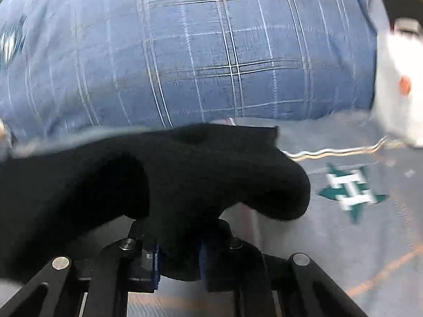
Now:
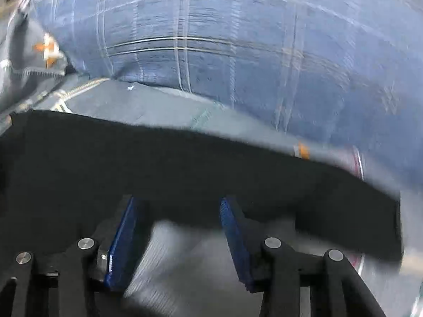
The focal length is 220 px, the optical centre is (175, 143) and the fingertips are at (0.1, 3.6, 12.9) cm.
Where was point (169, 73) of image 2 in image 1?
[83, 119]
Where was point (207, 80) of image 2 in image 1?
[108, 116]
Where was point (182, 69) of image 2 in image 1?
[91, 114]
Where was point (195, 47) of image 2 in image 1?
[94, 96]
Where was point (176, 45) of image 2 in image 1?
[82, 98]
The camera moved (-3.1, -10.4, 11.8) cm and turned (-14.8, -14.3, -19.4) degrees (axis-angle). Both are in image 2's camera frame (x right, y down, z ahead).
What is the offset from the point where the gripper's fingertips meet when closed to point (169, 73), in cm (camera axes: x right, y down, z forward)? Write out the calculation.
Match in image 1: (83, 119)
Lens distortion: too large to triangulate
Depth ~ 33.6 cm
Right of the camera ~ -1.0 cm
Down from the camera ~ -11.1 cm
From the fingertips = (right, down, depth) - fingertips = (-1.0, -11.1, 33.6) - (0.1, 3.6, 12.9) = (-1.1, -14.7, 20.7) cm
Between the fingers? no
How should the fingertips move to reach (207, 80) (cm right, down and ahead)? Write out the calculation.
Match in image 1: (108, 116)
Lens distortion: small
Without the rotation = (108, 116) rotated by (14.8, 14.3, 19.4) degrees = (184, 45)
Parallax in y = 45 - 80 = -35 px
Pixels from centre = 45 - 143 = -98 px
Depth = (focal length * move down - pixels from centre * move ahead) / parallax = (220 * (-10.4) - (-98) * 11.8) / (-35) = (-2288 - (-1156.4)) / (-35) = -1131.6 / (-35) = 32.3 cm
Right of the camera ~ 4.9 cm
Down from the camera ~ -9.7 cm
From the fingertips = (right, down, depth) - fingertips = (4.9, -9.7, 32.3) - (0.1, 3.6, 12.9) = (4.8, -13.3, 19.4) cm
Between the fingers? no
